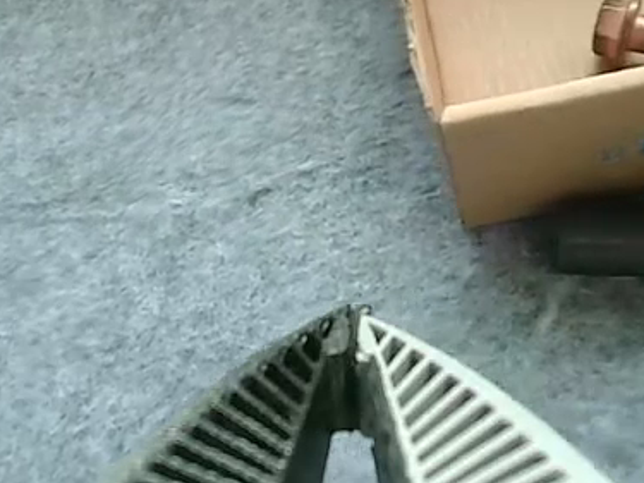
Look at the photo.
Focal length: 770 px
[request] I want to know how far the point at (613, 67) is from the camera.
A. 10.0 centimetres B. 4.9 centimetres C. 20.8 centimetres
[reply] C. 20.8 centimetres
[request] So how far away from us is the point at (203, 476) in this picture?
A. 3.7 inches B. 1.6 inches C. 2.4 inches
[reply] A. 3.7 inches
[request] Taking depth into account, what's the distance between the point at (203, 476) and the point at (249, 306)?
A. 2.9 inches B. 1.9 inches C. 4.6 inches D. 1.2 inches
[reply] C. 4.6 inches
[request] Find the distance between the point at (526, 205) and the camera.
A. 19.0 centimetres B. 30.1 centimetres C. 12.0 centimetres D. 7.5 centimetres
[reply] A. 19.0 centimetres
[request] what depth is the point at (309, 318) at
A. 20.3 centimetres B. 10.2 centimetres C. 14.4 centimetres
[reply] A. 20.3 centimetres
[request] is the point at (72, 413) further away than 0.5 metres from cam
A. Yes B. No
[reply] B. No
